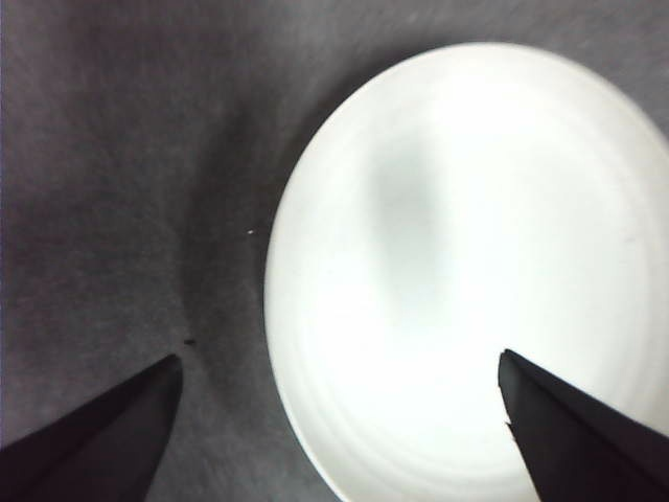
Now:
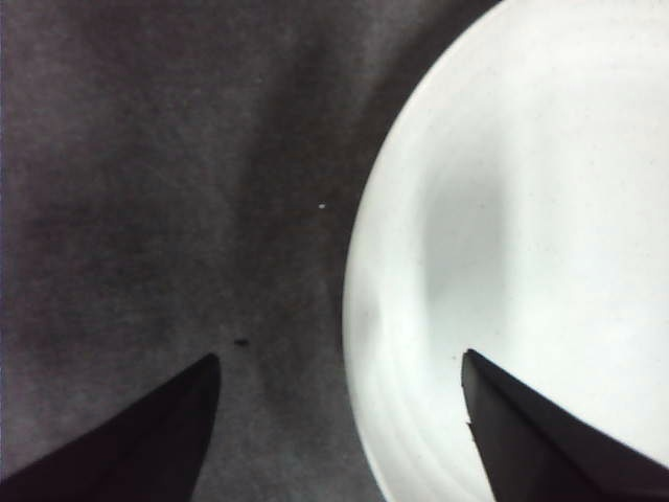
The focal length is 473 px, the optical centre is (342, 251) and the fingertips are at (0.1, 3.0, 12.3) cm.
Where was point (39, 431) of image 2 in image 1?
[23, 422]
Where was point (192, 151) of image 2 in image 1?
[146, 194]
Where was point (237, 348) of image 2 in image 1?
[186, 347]
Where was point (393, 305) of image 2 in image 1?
[309, 309]
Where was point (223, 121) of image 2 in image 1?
[170, 172]
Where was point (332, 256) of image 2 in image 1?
[260, 271]
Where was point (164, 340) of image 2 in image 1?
[126, 342]
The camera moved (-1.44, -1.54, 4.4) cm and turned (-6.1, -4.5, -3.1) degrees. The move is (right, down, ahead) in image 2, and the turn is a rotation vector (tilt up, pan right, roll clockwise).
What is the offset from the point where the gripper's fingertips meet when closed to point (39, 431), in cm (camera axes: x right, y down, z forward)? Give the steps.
Match in image 1: (23, 422)
Lens distortion: small
Without the rotation = (23, 422) rotated by (6.1, 4.5, 3.1) degrees = (76, 345)
Disparity in y = 345 - 431 = -86 px
Pixels from centre = 345 - 251 = 94 px
Depth = (focal length * move down - pixels from centre * move ahead) / disparity = (473 * (-1.54) - 94 * 4.4) / (-86) = (-728.42 - 413.6) / (-86) = -1142.02 / (-86) = 13.3 cm
Right of the camera = (x - centre x) * depth / focal length = (39 - 342) * 13.3 / 473 = -8.5 cm
Down from the camera = (y - centre y) * depth / focal length = (431 - 251) * 13.3 / 473 = 5.1 cm
From the fingertips = (right, down, depth) - fingertips = (-8.5, 5.1, 13.3) - (0.1, 3.0, 12.3) = (-8.6, 2.1, 1.0) cm
Between the fingers? no
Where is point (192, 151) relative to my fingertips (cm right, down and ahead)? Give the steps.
Match in image 1: (146, 194)
Lens distortion: small
Without the rotation = (146, 194) rotated by (6.1, 4.5, 3.1) degrees = (190, 135)
Disparity in y = 135 - 151 = -16 px
Pixels from centre = 135 - 251 = -116 px
Depth = (focal length * move down - pixels from centre * move ahead) / disparity = (473 * (-1.54) - (-116) * 4.4) / (-16) = (-728.42 - (-510.4)) / (-16) = -218.02 / (-16) = 13.6 cm
Right of the camera = (x - centre x) * depth / focal length = (192 - 342) * 13.6 / 473 = -4.3 cm
Down from the camera = (y - centre y) * depth / focal length = (151 - 251) * 13.6 / 473 = -2.9 cm
From the fingertips = (right, down, depth) - fingertips = (-4.3, -2.9, 13.6) - (0.1, 3.0, 12.3) = (-4.4, -5.9, 1.3) cm
Between the fingers? no
